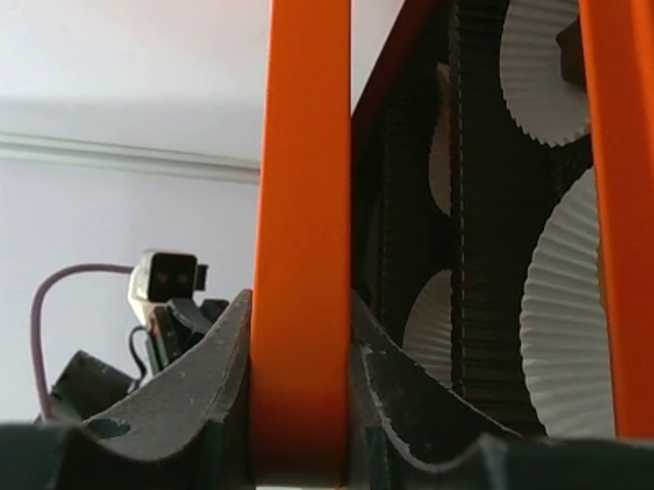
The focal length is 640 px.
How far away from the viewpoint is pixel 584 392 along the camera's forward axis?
17.5 centimetres

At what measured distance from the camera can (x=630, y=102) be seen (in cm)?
11.9

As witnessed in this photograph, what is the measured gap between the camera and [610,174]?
11.5cm

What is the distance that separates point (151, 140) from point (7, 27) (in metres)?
0.36

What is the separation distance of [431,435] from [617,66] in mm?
85

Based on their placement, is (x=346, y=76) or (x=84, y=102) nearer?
(x=346, y=76)

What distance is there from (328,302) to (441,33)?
19.7 cm

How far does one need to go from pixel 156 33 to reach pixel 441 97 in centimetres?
22.9

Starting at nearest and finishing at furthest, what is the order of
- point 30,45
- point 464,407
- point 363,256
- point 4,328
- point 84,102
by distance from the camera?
1. point 464,407
2. point 363,256
3. point 30,45
4. point 84,102
5. point 4,328

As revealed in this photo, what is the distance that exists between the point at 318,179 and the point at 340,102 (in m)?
0.02

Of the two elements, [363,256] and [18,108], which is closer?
[363,256]

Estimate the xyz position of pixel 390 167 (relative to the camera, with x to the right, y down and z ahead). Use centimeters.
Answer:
(3.2, -3.9, 32.6)

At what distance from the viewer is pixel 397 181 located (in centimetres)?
32.4

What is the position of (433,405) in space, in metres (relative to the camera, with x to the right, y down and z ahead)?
(0.014, 0.021, 0.084)

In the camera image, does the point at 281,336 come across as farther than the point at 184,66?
No

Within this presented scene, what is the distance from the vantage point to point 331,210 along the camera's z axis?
11.4 centimetres

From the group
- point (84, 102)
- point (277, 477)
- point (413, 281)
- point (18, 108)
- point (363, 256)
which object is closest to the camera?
point (277, 477)

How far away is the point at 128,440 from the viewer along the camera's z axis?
0.220 feet

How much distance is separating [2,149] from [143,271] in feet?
1.57

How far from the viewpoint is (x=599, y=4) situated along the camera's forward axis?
0.406ft

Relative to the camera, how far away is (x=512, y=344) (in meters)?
0.21

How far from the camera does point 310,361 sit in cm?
10.7

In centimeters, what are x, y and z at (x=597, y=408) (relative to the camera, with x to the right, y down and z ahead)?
(7.1, 4.3, 17.0)
